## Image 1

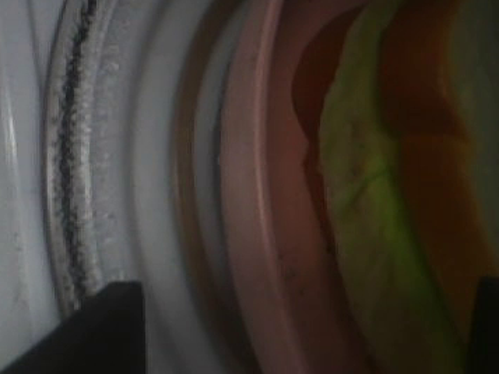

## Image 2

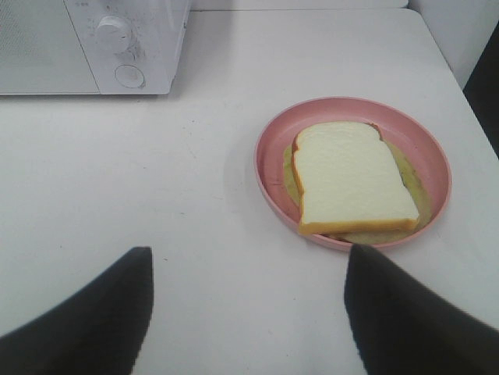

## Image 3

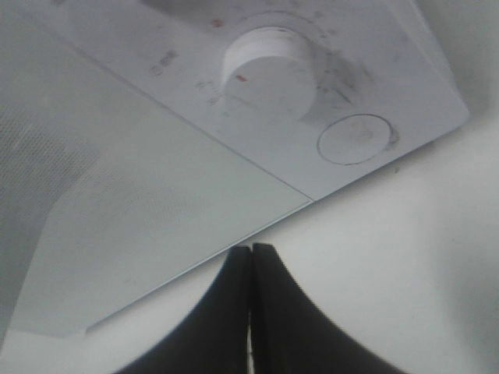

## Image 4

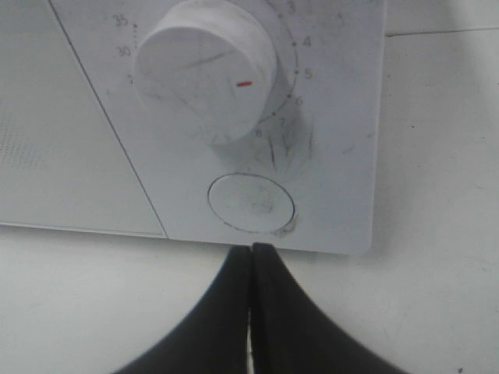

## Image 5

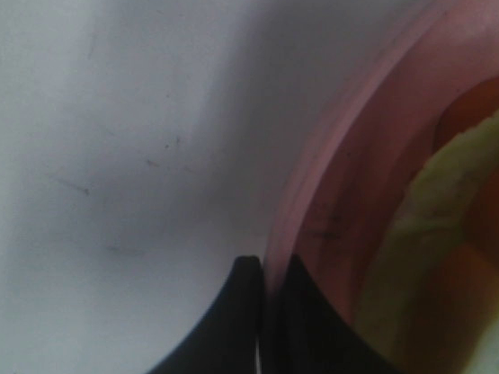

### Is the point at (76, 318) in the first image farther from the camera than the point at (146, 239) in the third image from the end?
No

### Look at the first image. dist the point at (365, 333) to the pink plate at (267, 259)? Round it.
4 centimeters

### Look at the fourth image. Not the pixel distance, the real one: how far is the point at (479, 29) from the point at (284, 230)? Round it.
30 centimeters

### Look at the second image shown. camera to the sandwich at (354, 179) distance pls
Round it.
38 centimeters

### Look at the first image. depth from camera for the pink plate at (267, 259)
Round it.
15 centimeters

